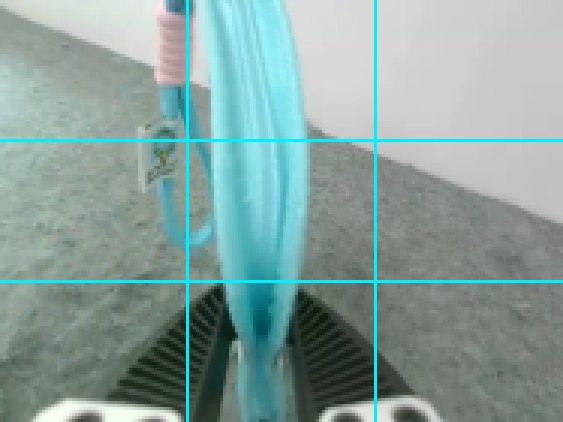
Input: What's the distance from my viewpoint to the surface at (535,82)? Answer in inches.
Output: 14.6
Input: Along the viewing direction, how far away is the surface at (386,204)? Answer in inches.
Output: 14.5
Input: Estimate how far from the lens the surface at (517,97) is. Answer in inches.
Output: 15.2
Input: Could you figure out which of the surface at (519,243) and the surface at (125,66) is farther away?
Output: surface at (125,66)
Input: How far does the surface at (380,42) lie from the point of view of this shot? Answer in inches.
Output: 15.6
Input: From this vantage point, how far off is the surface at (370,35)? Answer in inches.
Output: 15.6
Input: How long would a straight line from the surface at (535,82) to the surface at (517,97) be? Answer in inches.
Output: 0.7
